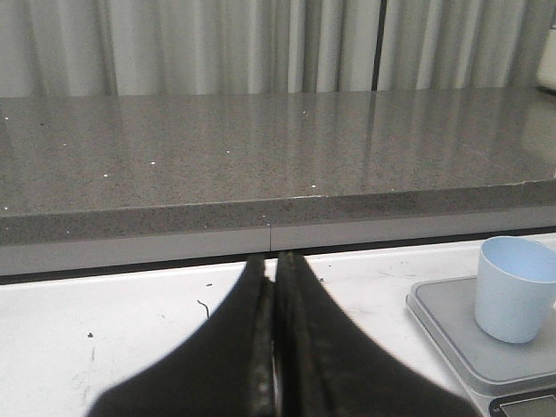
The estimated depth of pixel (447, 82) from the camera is 126.7 centimeters.
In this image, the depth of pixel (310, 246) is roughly 63.5 centimeters.
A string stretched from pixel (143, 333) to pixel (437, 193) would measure 42.5 centimeters.
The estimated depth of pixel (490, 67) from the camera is 127.1 centimeters.
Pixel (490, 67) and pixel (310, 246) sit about 97.8 centimeters from each other.
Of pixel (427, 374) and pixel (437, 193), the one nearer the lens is pixel (427, 374).
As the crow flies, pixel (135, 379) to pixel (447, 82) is 136.6 centimeters.
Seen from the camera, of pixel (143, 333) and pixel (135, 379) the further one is pixel (143, 333).
